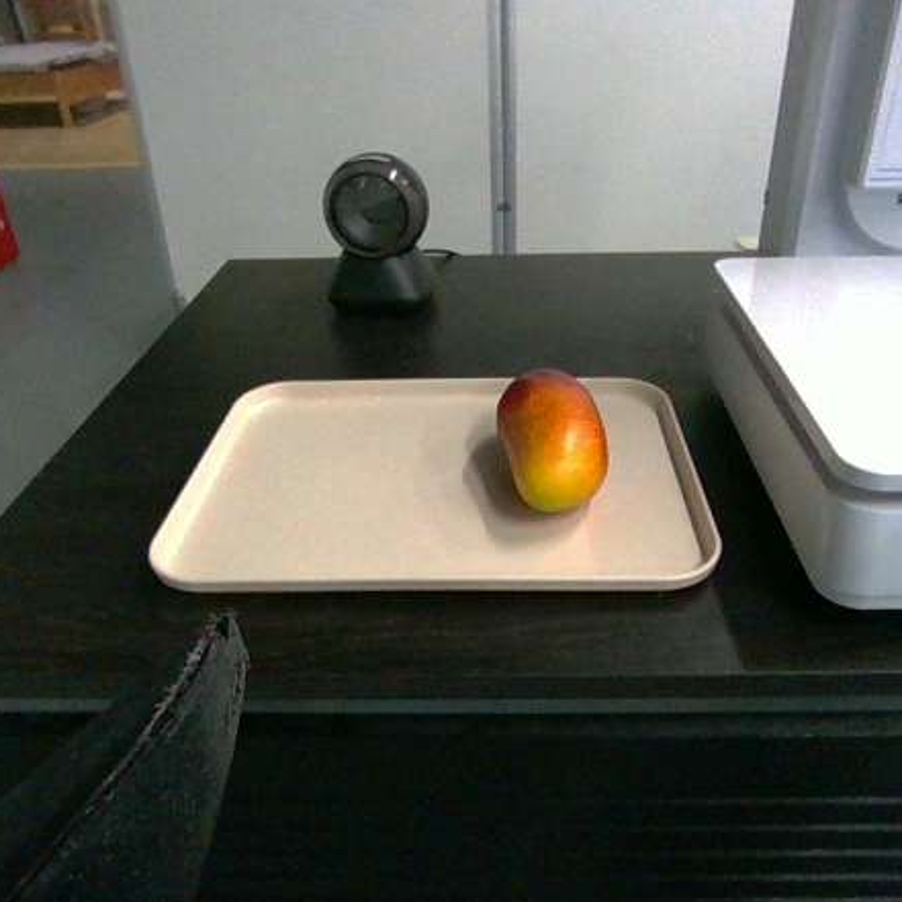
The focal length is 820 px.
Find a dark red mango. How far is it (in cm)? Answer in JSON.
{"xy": [553, 442], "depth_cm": 45.0}
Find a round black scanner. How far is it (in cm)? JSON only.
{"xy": [377, 232], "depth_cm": 72.3}
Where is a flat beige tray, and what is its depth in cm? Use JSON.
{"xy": [356, 516], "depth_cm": 47.6}
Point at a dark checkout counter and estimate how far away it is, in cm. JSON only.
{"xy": [88, 567], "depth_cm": 44.5}
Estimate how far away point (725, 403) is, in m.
0.540
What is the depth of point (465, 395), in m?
0.597
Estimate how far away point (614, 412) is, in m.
0.569
